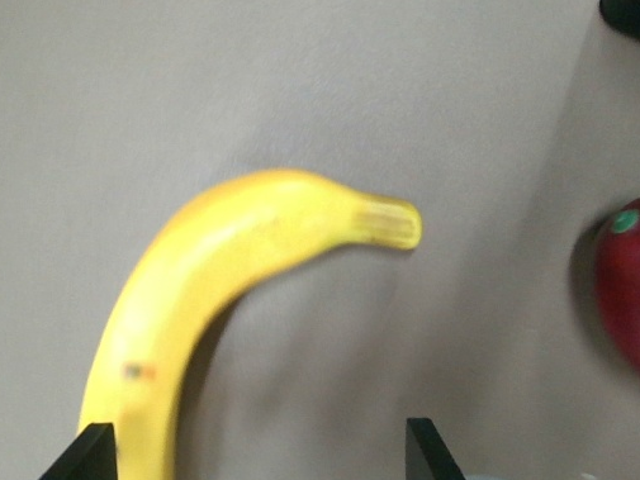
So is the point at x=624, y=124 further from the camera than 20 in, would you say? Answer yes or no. no
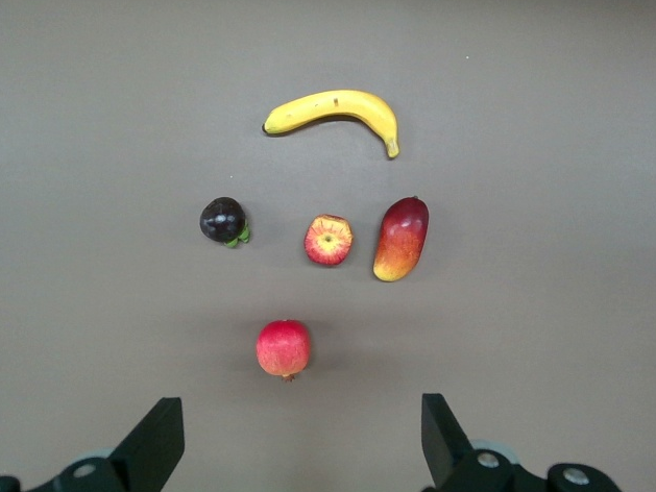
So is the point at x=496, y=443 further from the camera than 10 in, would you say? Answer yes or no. yes
